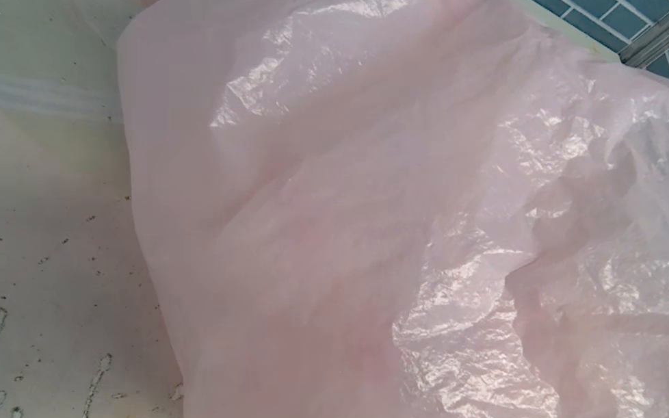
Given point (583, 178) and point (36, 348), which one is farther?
point (36, 348)

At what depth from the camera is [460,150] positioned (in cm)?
14.6

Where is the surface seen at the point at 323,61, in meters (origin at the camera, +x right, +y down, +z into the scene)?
(-0.002, -0.045, 0.176)

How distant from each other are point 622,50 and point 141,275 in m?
0.87

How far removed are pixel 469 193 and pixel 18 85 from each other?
0.27m

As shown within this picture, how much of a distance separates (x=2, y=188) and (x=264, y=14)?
0.18m

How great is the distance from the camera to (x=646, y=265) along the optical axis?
130 mm

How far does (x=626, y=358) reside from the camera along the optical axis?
0.395ft

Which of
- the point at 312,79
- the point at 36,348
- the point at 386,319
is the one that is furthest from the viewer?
the point at 36,348

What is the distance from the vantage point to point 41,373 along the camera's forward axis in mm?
251

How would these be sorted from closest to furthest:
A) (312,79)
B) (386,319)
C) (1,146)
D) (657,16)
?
(386,319) → (312,79) → (1,146) → (657,16)

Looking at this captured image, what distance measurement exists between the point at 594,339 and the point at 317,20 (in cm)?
13.6

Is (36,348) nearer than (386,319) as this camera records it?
No

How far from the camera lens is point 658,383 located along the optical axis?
0.381ft

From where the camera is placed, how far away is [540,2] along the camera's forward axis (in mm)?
722

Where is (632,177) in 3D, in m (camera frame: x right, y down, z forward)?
(0.099, -0.011, 0.142)

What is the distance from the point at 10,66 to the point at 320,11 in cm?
21.7

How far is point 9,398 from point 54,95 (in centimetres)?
15.9

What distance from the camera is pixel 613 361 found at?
121 mm

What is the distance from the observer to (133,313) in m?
0.28

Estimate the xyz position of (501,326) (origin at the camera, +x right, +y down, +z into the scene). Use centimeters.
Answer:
(5.0, 3.3, 13.1)

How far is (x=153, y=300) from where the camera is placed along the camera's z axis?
28.6 cm

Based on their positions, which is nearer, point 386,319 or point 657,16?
point 386,319
